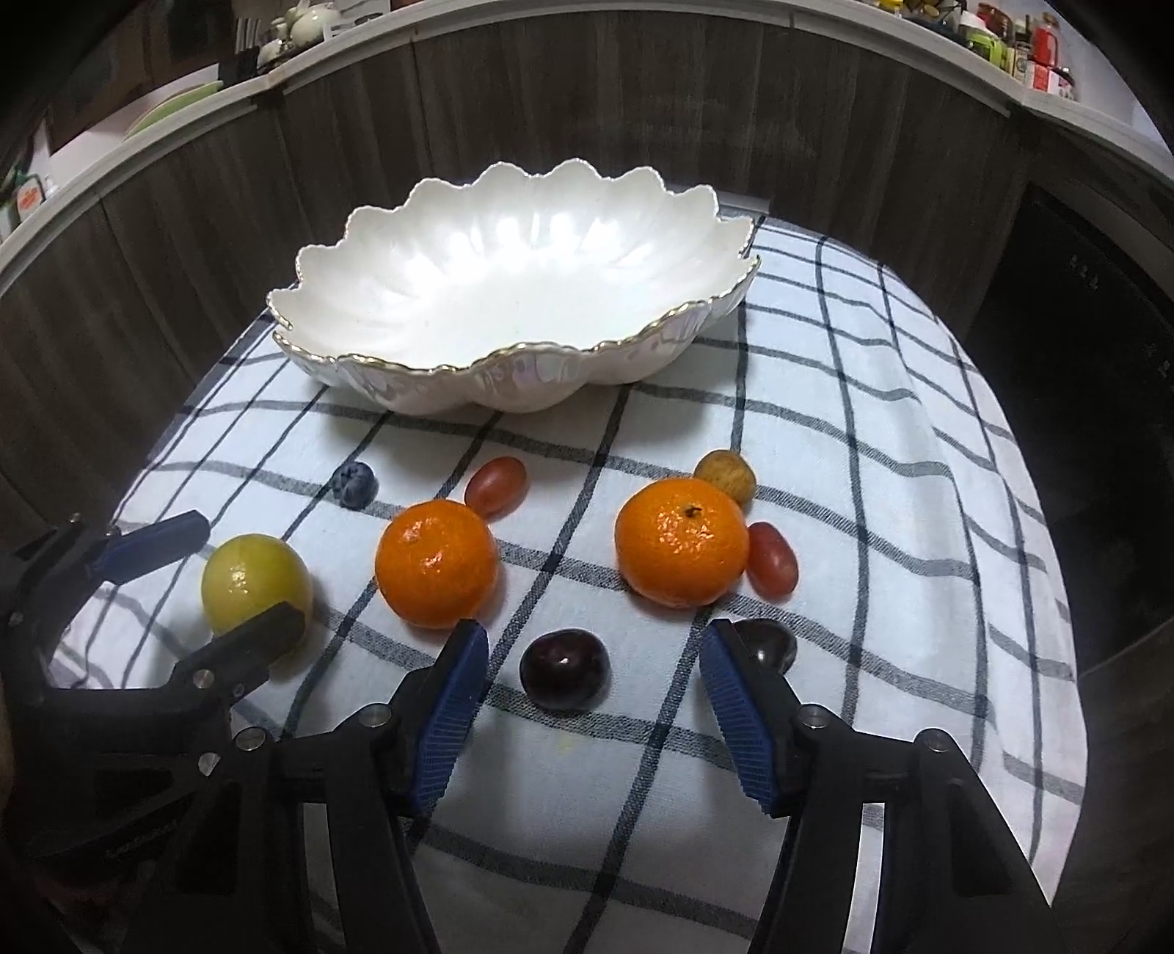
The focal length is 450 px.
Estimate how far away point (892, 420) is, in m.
0.20
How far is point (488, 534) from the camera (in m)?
0.15
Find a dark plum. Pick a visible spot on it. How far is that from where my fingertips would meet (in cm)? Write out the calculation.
Where the fingertips would meet: at (597, 630), depth ≈ 12.9 cm
Dark plum: at (565, 668), depth ≈ 12.8 cm
Ahead = object depth - fingertip depth = 12.8 - 12.9 = -0.1 cm
Right of the fingertips ≈ -0.9 cm
Down from the fingertips ≈ 1.2 cm
Total distance = sqrt(ahead^2 + right^2 + down^2) = sqrt((-0.1)^2 + (-0.9)^2 + 1.2^2) = 1.5 cm
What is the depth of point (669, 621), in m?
0.16
